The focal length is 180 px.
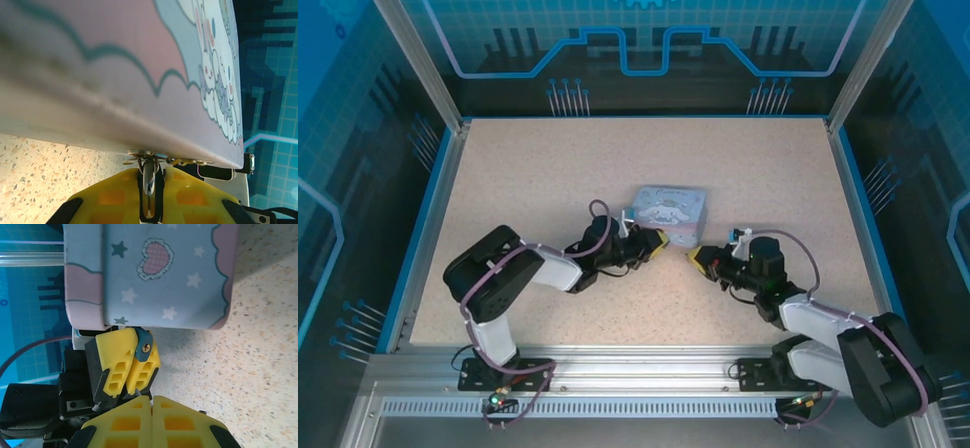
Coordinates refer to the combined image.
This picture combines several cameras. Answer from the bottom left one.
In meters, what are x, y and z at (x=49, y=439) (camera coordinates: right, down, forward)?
(-0.134, 0.136, 0.243)

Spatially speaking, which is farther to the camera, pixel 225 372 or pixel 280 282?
pixel 225 372

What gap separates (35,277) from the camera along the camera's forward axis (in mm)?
764

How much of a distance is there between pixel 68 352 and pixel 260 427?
19.4 centimetres

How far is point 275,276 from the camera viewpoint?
0.119 m

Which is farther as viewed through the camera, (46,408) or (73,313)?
(46,408)

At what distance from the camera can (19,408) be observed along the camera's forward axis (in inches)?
8.00

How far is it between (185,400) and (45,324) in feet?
2.299

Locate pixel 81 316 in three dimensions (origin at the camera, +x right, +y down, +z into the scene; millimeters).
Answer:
(-33, -10, 89)

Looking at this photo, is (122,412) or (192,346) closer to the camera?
(122,412)

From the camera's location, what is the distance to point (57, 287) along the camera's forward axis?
0.785 m

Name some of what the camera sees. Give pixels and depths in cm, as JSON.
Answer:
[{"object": "padlock", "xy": [143, 346], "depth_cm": 14.7}]

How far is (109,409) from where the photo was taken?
18.4 cm

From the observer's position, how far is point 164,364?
32.6cm

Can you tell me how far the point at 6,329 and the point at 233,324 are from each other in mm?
839

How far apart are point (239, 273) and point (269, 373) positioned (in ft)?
0.264

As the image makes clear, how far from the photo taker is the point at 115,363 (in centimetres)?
14.8

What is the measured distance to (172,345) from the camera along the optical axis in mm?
285
